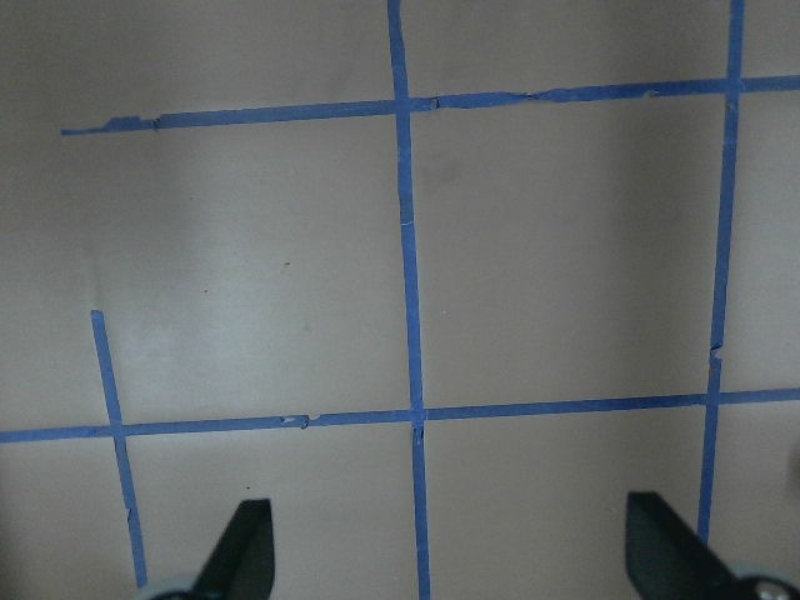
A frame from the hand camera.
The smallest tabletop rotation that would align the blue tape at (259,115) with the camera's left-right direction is 3°.
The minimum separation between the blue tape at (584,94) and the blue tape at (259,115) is 2.5 cm.
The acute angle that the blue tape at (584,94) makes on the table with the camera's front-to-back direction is 85°.
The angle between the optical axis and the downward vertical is 13°.
